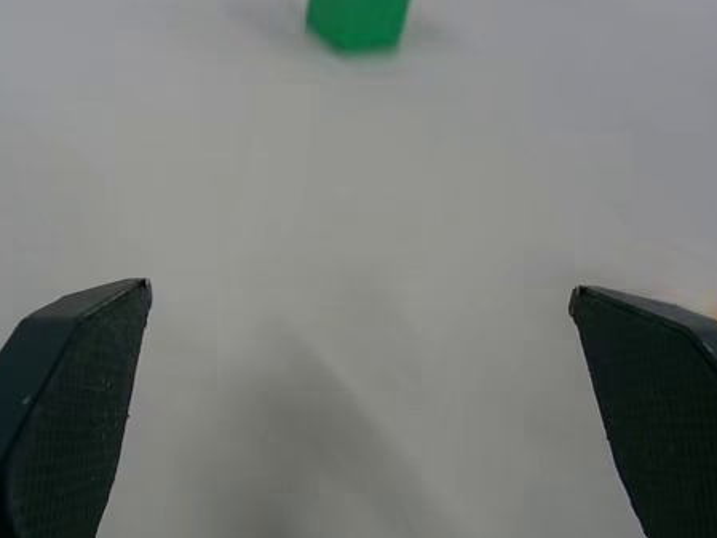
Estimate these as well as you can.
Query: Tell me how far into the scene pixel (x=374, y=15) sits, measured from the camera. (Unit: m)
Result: It's roughly 0.26 m from the lens.
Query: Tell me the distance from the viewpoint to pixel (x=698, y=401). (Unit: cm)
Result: The camera is 7 cm from pixel (x=698, y=401).
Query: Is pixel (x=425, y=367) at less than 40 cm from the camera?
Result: yes
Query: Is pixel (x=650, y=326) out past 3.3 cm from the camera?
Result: yes
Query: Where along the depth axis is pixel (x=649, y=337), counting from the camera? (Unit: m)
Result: 0.08 m.
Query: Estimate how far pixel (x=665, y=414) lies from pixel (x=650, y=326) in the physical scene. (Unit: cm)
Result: Straight line: 1 cm.
